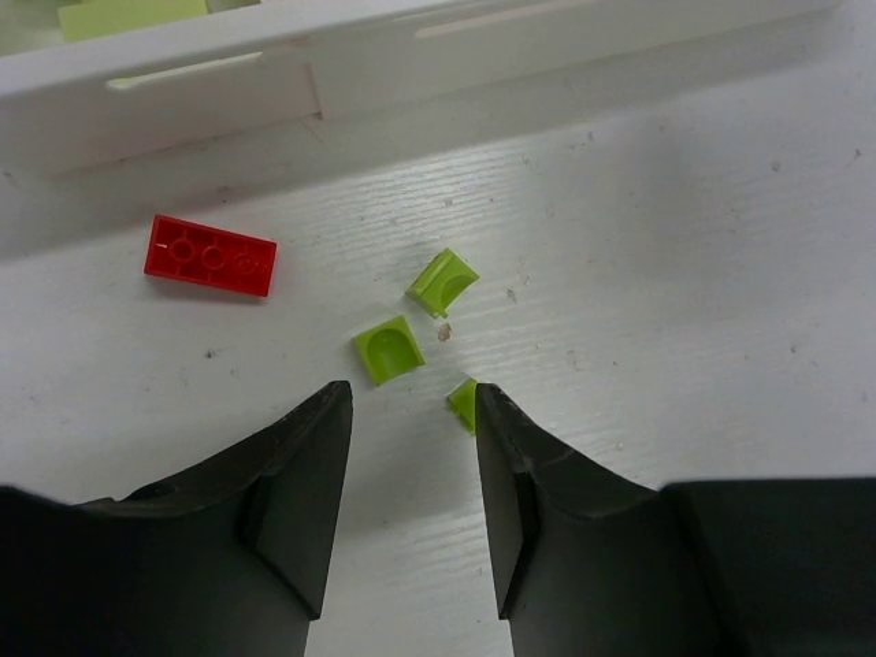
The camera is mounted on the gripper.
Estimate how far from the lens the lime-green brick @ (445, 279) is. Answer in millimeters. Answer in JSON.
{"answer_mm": 152}
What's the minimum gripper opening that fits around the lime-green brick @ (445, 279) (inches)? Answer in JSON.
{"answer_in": 0.7}
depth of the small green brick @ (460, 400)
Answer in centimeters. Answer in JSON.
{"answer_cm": 16.3}
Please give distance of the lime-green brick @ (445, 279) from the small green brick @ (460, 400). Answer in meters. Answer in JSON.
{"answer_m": 0.038}
